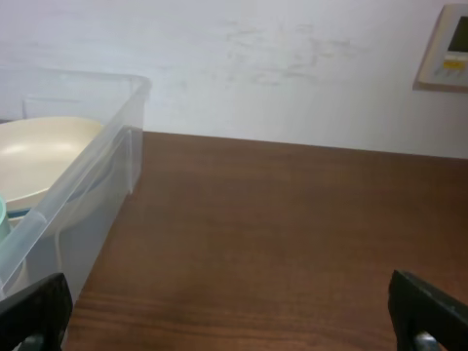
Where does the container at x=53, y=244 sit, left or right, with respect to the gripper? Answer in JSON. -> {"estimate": "left"}
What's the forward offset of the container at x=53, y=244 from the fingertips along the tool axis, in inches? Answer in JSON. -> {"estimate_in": 4.1}
